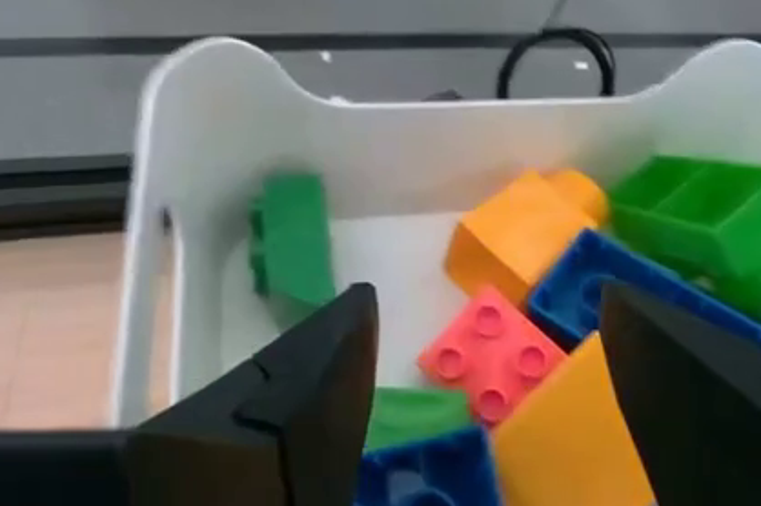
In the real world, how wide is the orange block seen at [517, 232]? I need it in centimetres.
3.0
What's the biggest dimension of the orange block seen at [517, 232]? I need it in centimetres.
5.8
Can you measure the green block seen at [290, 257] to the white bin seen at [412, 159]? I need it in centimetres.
5.5
